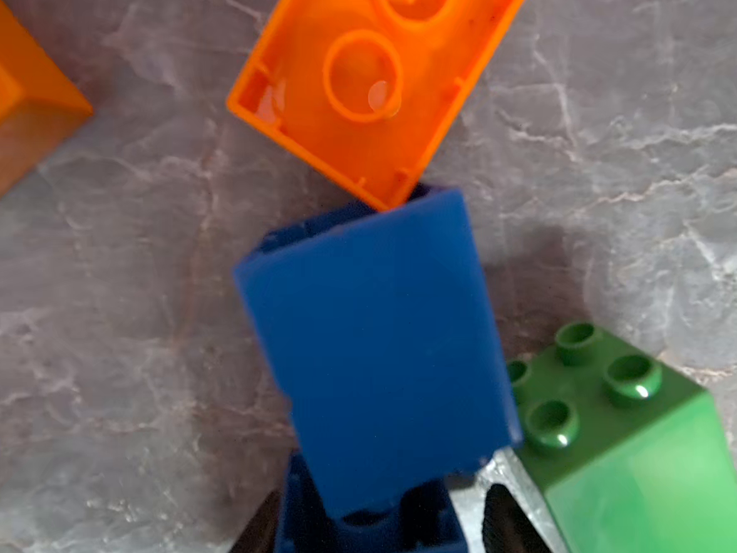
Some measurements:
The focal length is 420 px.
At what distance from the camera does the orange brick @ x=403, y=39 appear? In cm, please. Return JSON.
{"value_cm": 7}
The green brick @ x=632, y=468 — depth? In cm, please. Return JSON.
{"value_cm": 7}
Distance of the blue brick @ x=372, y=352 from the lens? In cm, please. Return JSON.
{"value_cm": 6}
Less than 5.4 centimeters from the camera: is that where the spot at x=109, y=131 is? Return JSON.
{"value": false}
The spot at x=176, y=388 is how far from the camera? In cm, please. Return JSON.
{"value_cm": 9}
